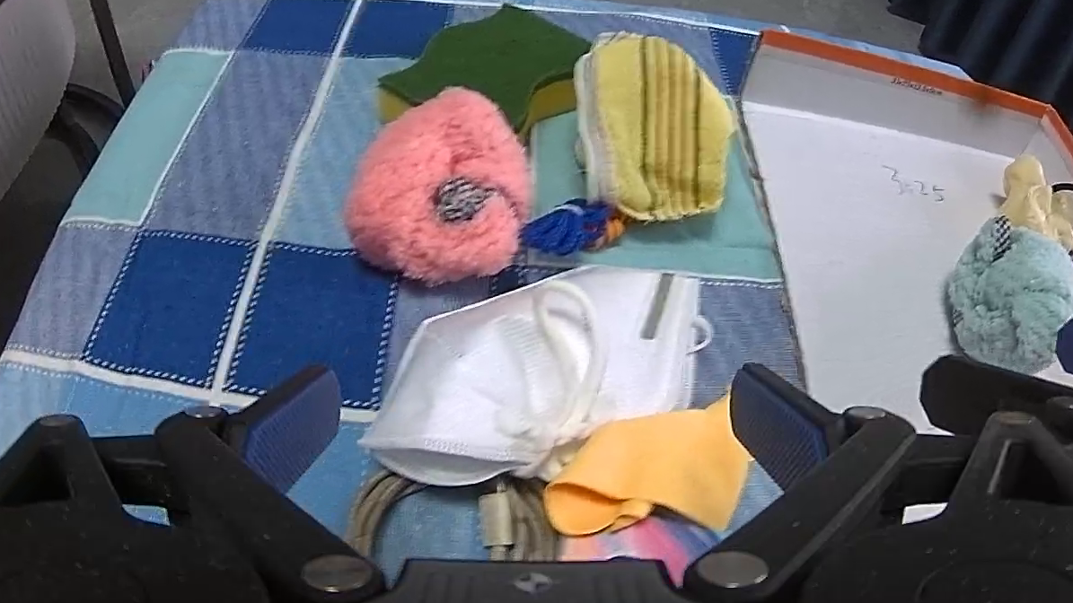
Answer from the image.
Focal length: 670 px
Looking through the camera, the face mask at (502, 383) is about 19.7 centimetres away.
Of the shallow orange-rimmed white box and the pink fluffy puff, the one farther from the camera is the shallow orange-rimmed white box.
For the pink fluffy puff, the width is 6.6 centimetres.
The straight-line distance between the shallow orange-rimmed white box at (881, 161) and the face mask at (502, 383) is 26.6 centimetres.
